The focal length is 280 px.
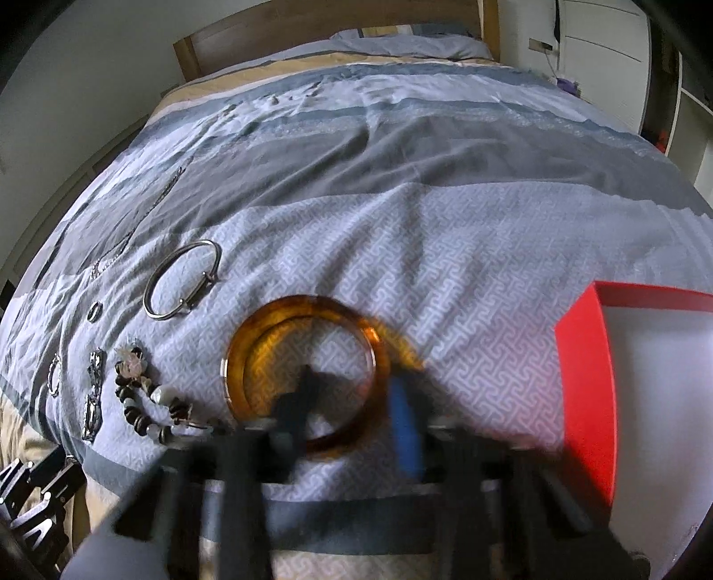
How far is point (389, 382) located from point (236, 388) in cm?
6.7

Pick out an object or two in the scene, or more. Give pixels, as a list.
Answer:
- red box (584,379)
- glossy amber bangle (308,370)

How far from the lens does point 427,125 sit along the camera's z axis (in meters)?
0.24

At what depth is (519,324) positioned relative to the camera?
0.11 metres

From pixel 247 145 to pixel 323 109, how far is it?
0.448 feet

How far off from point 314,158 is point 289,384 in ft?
0.66

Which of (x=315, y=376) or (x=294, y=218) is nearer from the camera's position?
(x=315, y=376)

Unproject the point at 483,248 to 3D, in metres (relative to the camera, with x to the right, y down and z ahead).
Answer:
(0.072, -0.028, 0.136)

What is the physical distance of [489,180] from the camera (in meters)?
0.17

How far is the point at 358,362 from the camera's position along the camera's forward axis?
0.12 m

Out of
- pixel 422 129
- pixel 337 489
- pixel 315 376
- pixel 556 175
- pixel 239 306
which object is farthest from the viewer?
pixel 422 129

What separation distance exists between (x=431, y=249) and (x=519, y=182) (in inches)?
4.19

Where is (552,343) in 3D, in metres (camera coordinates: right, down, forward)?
(0.092, 0.020, 0.100)

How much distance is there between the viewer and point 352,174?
19.6 cm

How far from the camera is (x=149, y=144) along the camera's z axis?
56.3 cm

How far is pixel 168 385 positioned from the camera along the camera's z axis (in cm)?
11.3

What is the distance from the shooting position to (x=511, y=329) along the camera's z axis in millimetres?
109

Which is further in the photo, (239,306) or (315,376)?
(239,306)
